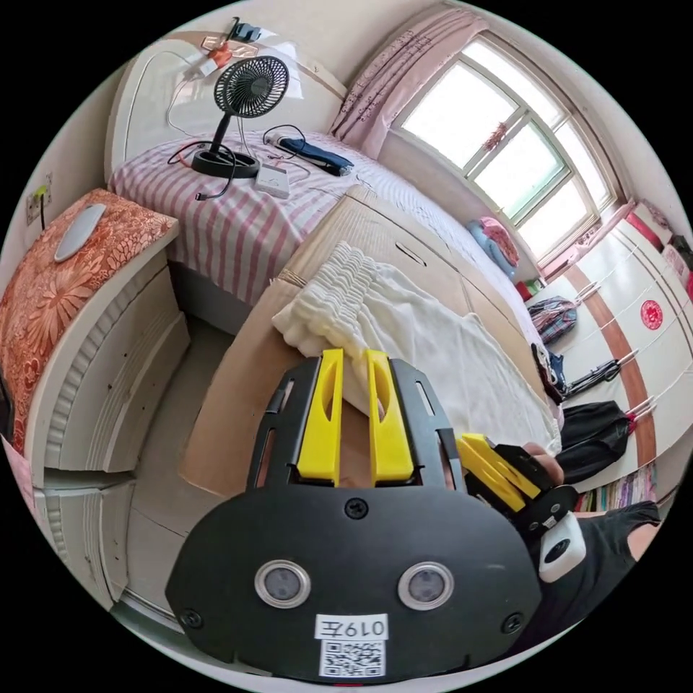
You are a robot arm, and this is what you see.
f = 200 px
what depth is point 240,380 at 25 centimeters
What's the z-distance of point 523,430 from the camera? 53 centimeters
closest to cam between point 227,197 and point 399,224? point 227,197
